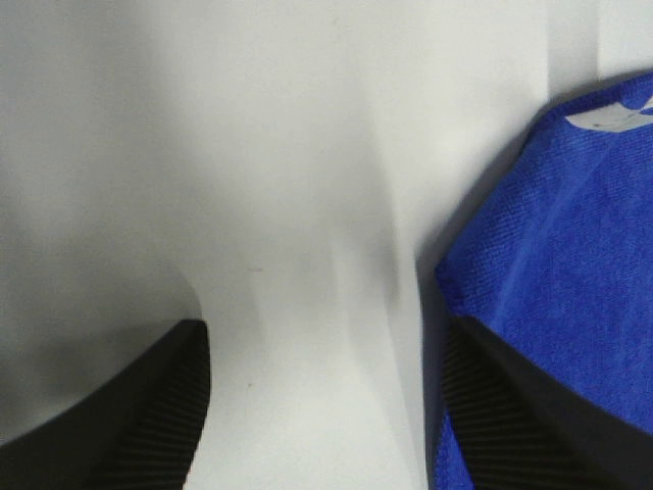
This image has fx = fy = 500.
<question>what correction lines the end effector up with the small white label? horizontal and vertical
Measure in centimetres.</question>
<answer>right 9.2 and up 4.7</answer>
